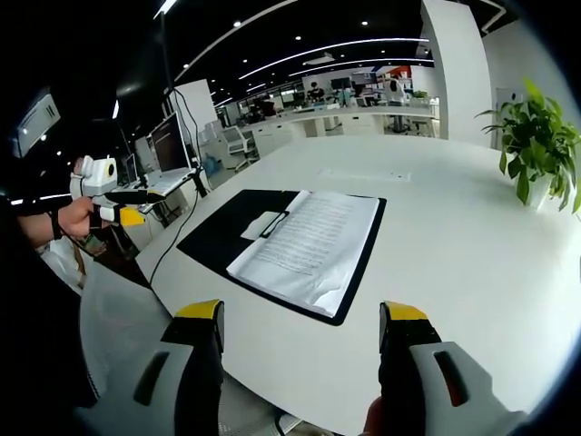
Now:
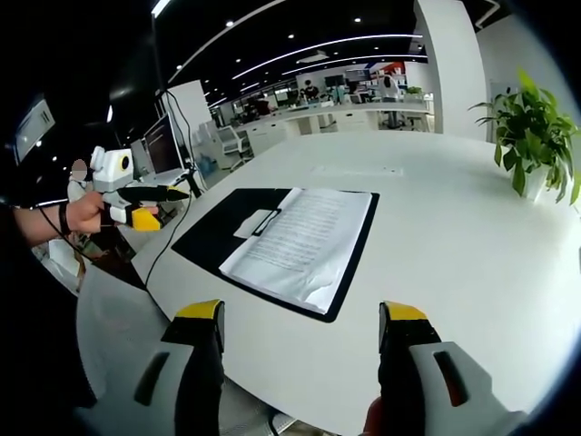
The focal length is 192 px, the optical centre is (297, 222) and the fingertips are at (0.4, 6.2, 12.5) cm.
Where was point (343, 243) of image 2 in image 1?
[351, 248]
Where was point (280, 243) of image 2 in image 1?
[289, 246]
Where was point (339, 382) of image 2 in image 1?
[344, 384]
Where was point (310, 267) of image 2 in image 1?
[319, 271]
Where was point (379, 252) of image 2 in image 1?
[386, 257]
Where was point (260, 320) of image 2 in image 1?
[267, 321]
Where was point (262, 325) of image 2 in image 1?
[268, 327]
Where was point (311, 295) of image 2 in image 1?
[320, 299]
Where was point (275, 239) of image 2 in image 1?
[283, 241]
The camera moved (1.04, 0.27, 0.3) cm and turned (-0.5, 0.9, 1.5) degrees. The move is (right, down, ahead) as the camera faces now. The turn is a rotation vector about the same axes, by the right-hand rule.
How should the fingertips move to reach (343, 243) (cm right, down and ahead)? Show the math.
Match in image 1: (351, 248)
Lens distortion: small
Corrected for the turn = (351, 248) rotated by (0.5, -0.9, -1.5) degrees = (348, 245)
Parallax in x = 348 - 343 = 5 px, too small to triangulate
Estimated depth ≈ 31.4 cm
Right of the camera ≈ 7.6 cm
Down from the camera ≈ 3.6 cm
Offset = (right, down, depth) - fingertips = (7.6, 3.6, 31.4) - (0.4, 6.2, 12.5) = (7.2, -2.6, 18.9) cm
Would closing now pinch that exact spot? no
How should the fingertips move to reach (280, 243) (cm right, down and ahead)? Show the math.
Match in image 1: (289, 246)
Lens distortion: small
Corrected for the turn = (289, 246) rotated by (0.5, -0.9, -1.5) degrees = (287, 245)
Parallax in x = 287 - 280 = 7 px, too small to triangulate
Estimated depth ≈ 34.8 cm
Right of the camera = (x - centre x) × depth / focal length = (280 - 297) × 34.8 / 192 = -3.1 cm
Down from the camera = (y - centre y) × depth / focal length = (243 - 222) × 34.8 / 192 = 3.8 cm
Offset = (right, down, depth) - fingertips = (-3.1, 3.8, 34.8) - (0.4, 6.2, 12.5) = (-3.5, -2.4, 22.3) cm
Would closing now pinch that exact spot? no
